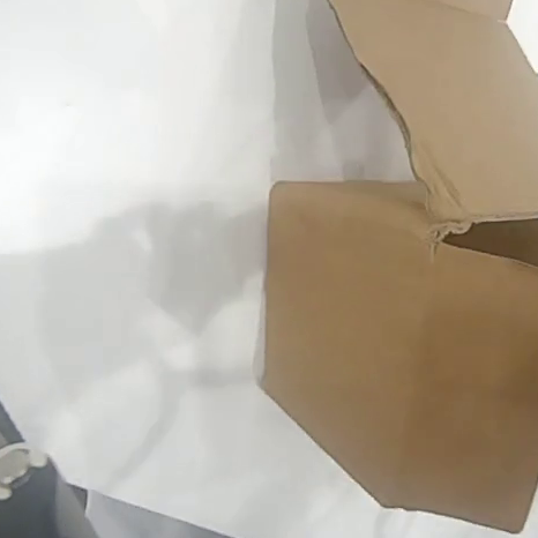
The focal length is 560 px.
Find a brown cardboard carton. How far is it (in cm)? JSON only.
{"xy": [442, 316], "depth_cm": 14.1}
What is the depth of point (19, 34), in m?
0.141
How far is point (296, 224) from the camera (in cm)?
18.1
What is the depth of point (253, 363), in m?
0.218
